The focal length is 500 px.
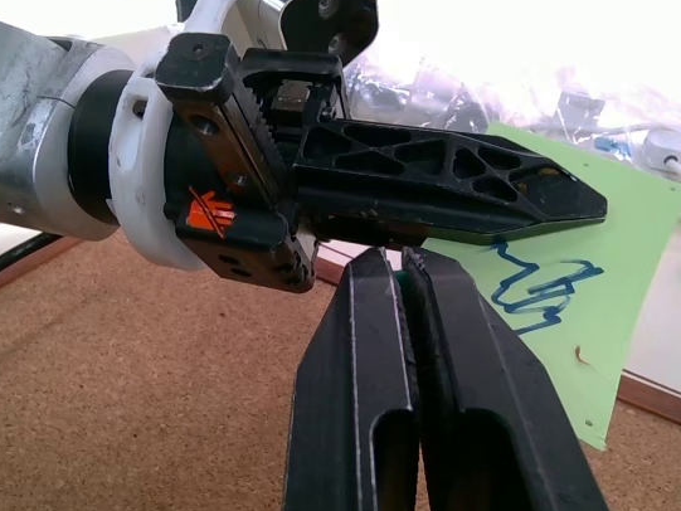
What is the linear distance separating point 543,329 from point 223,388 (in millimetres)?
158

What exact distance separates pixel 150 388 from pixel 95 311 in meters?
0.065

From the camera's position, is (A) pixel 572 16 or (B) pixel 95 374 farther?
(A) pixel 572 16

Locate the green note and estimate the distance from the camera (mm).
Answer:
(572, 287), 128 mm

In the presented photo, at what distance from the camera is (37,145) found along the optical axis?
13.0cm

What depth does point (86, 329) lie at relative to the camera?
253 millimetres

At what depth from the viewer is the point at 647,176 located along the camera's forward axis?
14.0cm

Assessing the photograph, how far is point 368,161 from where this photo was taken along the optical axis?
136mm

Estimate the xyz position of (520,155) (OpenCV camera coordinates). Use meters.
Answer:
(0.050, -0.028, 0.138)

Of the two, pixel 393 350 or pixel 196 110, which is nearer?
pixel 393 350

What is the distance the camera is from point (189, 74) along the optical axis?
100mm

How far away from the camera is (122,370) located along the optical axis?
235mm

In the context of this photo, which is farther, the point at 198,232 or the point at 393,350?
the point at 198,232

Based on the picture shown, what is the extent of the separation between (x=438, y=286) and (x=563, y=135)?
0.459 meters

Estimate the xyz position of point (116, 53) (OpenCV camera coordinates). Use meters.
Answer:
(-0.072, -0.065, 0.155)

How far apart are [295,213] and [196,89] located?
47 millimetres

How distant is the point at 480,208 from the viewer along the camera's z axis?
0.135 meters

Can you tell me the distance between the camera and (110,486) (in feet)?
0.620
